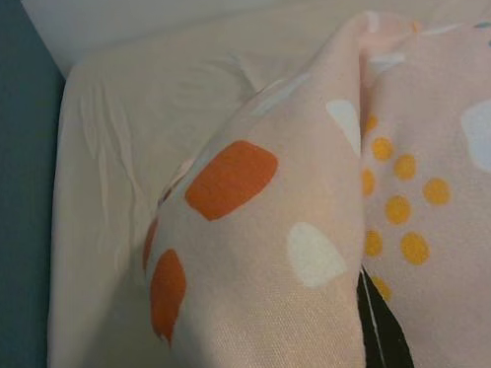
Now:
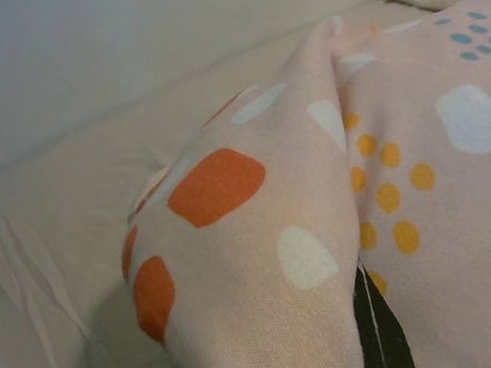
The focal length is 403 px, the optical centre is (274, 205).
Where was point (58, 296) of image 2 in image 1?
[126, 158]
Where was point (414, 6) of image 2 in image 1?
out of view
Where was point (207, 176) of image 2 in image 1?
moved
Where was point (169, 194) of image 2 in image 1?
moved
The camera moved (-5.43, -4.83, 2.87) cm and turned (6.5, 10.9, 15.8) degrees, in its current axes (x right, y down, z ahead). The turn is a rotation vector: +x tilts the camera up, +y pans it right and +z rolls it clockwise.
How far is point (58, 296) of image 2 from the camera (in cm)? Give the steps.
Match in image 1: (126, 158)
Lens distortion: small
With the camera's turn undone = (126, 158) rotated by (-6.5, -10.9, -15.8) degrees = (31, 258)
Shift in y = 258 - 296 = -38 px
Pixels from centre = 258 - 205 = 53 px
Depth = (focal length × move down - pixels from centre × move ahead) / shift = (403 × (-4.83) - 53 × 2.87) / (-38) = (-1946.49 - 152.11) / (-38) = -2098.6 / (-38) = 55.2 cm
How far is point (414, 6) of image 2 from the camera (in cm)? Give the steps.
Match in image 1: out of view, so can't triangulate
Depth by eye ≈ 107.0 cm
